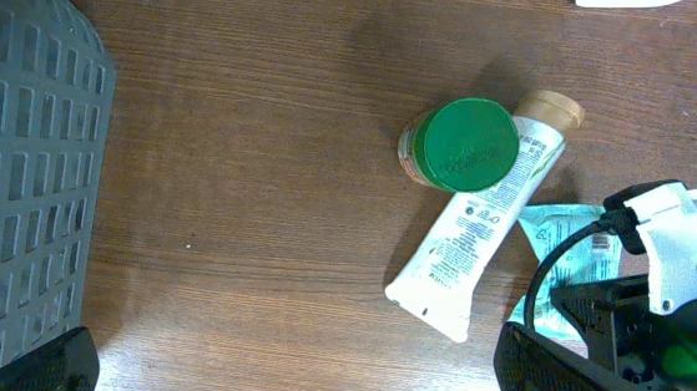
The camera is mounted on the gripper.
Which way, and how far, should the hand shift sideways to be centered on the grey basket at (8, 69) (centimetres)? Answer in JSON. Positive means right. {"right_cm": -14.7}
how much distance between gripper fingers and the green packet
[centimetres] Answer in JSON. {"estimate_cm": 32.6}
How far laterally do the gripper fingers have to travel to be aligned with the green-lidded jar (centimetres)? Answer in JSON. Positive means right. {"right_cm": 11.0}
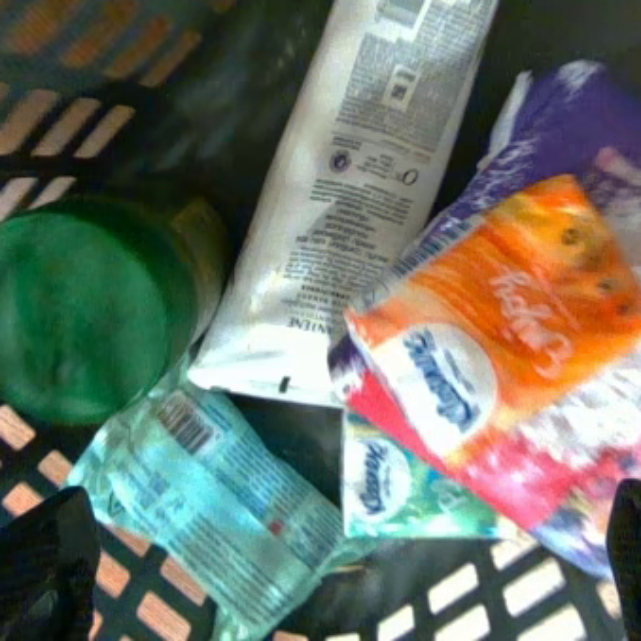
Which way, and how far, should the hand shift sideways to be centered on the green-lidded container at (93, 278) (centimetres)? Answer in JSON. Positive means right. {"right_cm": -7.2}
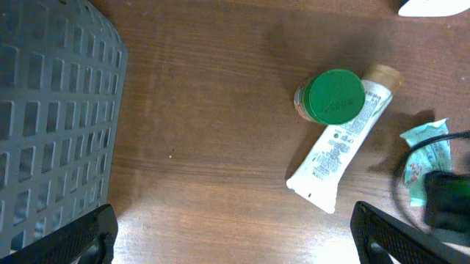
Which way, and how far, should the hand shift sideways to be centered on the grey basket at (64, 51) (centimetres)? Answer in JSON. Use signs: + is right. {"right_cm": -14.7}
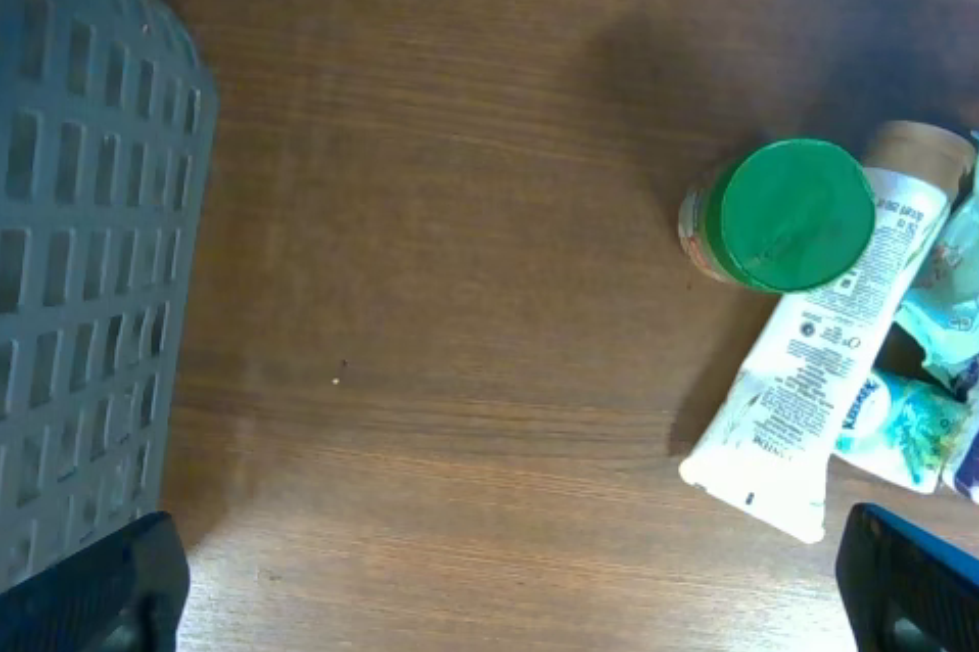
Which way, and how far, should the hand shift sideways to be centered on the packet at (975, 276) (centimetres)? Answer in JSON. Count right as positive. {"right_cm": 22.2}
